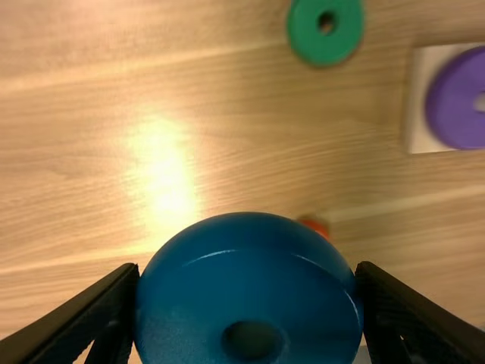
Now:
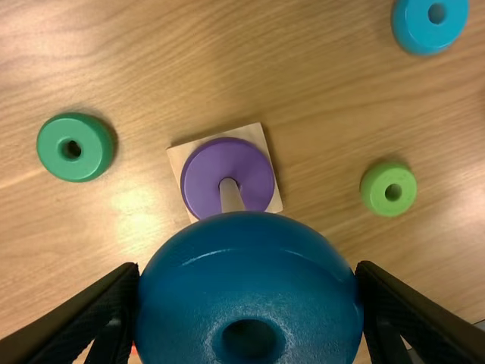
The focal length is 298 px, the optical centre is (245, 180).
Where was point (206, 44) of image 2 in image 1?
out of view
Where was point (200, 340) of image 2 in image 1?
moved
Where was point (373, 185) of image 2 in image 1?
out of view
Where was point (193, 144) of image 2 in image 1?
[450, 49]
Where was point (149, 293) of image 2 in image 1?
on the gripper
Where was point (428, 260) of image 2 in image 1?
out of view
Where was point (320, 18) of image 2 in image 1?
out of view
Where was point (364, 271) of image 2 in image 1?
on the gripper
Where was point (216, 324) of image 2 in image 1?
moved
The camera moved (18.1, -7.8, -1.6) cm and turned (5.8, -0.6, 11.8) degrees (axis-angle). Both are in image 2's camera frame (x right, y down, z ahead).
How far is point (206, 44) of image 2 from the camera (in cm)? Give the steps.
Same point in image 1: out of view, so can't triangulate
Depth by eye: about 25.0 cm
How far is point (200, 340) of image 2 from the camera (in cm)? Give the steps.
Same point in image 1: it moved, so can't triangulate
Depth by eye: about 7.8 cm
